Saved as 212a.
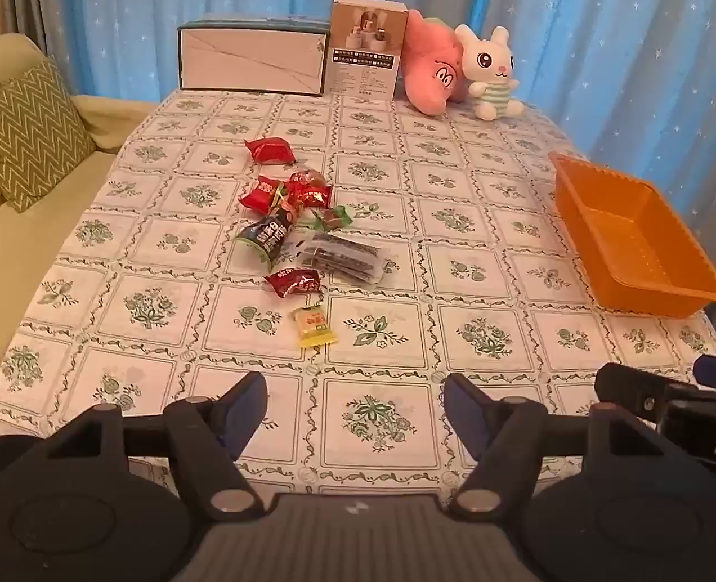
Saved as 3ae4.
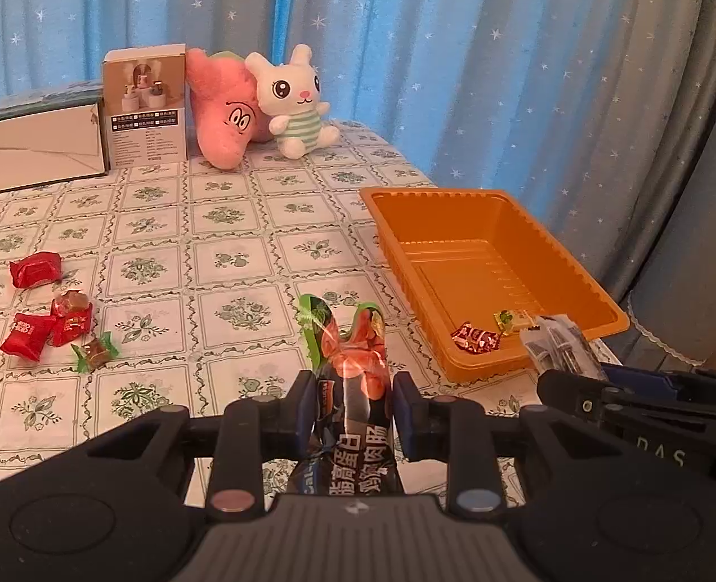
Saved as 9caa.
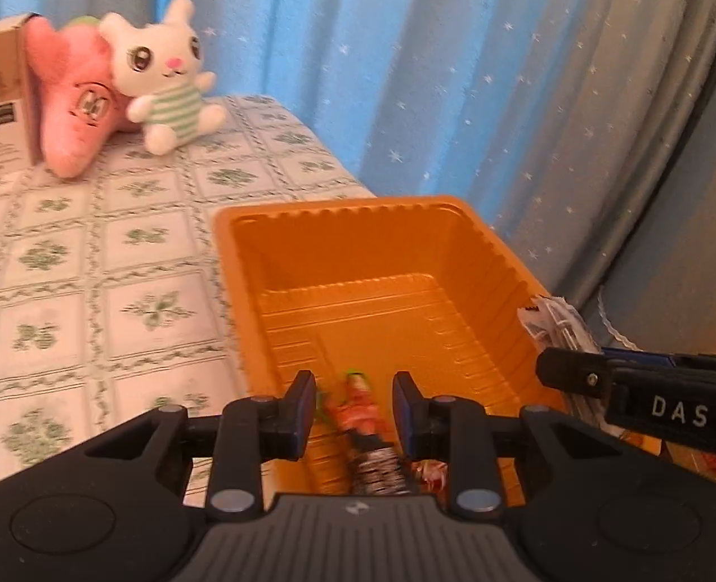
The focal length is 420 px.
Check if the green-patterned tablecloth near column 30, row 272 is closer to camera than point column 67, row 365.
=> nope
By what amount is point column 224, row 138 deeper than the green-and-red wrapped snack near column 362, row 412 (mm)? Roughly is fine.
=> about 268 millimeters
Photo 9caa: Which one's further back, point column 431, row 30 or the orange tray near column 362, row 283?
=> point column 431, row 30
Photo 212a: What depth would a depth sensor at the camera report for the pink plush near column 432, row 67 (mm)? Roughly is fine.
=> about 703 millimeters
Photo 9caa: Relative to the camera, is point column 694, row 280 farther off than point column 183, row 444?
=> yep
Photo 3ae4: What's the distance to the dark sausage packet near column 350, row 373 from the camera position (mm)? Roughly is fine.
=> about 144 millimeters
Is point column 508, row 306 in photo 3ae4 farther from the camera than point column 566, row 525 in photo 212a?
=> yep
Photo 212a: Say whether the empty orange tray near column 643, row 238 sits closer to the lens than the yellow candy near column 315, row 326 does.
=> nope
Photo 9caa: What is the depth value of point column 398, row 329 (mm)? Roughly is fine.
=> about 329 millimeters
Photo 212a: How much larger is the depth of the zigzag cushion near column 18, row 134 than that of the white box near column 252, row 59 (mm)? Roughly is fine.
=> about 176 millimeters
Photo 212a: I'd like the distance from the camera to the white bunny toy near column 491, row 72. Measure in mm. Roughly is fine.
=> about 679 millimeters
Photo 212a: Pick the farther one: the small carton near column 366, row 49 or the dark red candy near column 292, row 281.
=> the small carton
